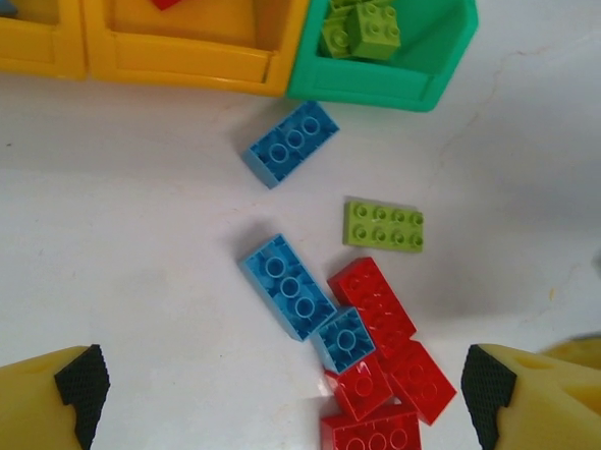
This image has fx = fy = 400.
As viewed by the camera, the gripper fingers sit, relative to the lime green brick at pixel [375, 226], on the left.
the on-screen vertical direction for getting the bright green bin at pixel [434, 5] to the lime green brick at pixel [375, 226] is down
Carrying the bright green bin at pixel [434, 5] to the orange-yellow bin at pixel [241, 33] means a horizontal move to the left in the frame.
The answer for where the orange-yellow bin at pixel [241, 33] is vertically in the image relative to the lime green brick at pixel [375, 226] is up.
